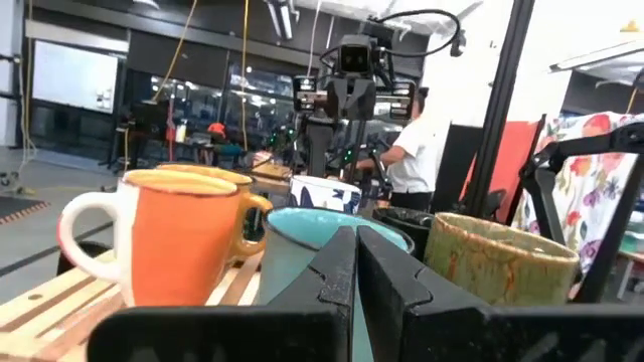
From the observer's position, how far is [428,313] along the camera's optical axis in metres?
0.053

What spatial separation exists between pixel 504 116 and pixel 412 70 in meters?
4.493

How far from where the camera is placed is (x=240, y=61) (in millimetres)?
4734

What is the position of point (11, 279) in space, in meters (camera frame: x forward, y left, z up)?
(1.968, 1.913, -0.581)

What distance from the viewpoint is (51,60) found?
4312 mm

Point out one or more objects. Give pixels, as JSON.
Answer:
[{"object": "teal mug", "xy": [322, 236]}]

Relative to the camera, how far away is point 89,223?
3019 millimetres

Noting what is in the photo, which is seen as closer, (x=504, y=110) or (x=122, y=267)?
(x=122, y=267)

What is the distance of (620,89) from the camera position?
177.90 inches

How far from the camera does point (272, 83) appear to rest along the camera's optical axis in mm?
4827

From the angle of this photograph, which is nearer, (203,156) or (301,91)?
(301,91)

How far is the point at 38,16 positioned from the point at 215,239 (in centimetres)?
602.7

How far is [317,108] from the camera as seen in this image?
0.523 m

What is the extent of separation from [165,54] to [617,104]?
6407 mm

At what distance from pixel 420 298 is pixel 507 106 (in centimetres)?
84.1

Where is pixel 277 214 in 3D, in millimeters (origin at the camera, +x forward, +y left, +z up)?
(266, 39, -25)

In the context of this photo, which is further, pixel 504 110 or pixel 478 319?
pixel 504 110

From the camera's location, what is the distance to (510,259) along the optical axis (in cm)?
20.0
